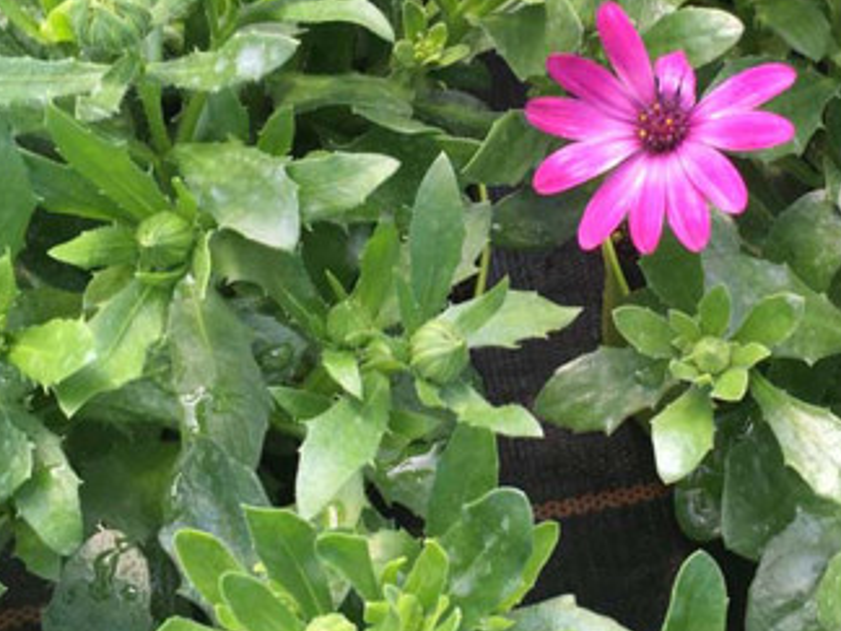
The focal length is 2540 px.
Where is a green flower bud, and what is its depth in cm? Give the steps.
Pixel: (110, 16)
Endpoints: (76, 35), (146, 1)
Apparent size = sqrt((146 - 76)**2 + (35 - 1)**2) = 78 px
Actual size ~ 1.5 cm
Depth = focal length * actual size / apparent size = 2540 * 1.5 / 78 = 48.8 cm
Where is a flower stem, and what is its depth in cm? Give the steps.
Pixel: (611, 292)
Endpoints: (611, 344), (613, 240)
Apparent size = sqrt((613 - 611)**2 + (344 - 240)**2) = 104 px
Actual size ~ 2.7 cm
Depth = focal length * actual size / apparent size = 2540 * 2.7 / 104 = 65.9 cm
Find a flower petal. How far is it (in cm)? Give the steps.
Pixel: (574, 118)
Endpoints: (525, 110), (632, 131)
Apparent size = sqrt((632 - 525)**2 + (131 - 110)**2) = 109 px
Actual size ~ 2.4 cm
Depth = focal length * actual size / apparent size = 2540 * 2.4 / 109 = 55.9 cm
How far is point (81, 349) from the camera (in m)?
0.506
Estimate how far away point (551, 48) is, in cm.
57.0
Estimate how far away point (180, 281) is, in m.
0.538
